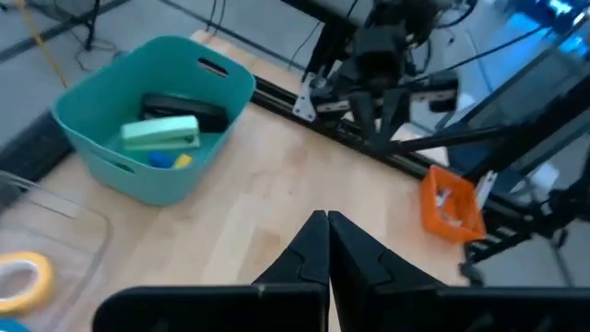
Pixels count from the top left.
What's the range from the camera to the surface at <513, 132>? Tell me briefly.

The camera is separated from the surface at <513, 132> by 59.6 centimetres.

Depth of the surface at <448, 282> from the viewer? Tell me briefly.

The surface at <448, 282> has a depth from the camera of 55.8 centimetres.

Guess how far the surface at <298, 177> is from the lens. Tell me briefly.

The distance between the lens and the surface at <298, 177> is 58.4 centimetres.

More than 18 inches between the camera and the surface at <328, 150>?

yes

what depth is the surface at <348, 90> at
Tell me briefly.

Looking through the camera, the surface at <348, 90> is about 38.9 centimetres away.

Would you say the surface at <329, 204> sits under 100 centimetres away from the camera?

yes

